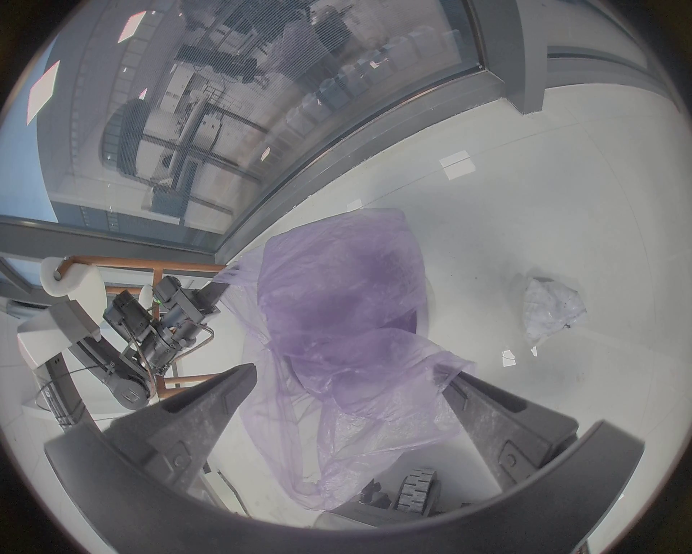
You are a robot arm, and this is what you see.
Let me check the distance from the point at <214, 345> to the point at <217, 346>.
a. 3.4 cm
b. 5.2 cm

b

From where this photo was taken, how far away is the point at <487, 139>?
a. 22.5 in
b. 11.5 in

b

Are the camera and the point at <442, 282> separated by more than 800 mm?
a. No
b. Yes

a

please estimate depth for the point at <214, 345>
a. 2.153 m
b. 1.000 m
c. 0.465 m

b

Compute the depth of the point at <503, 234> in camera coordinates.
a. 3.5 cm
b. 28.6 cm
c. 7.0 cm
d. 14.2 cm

b

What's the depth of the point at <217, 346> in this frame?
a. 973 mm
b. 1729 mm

a

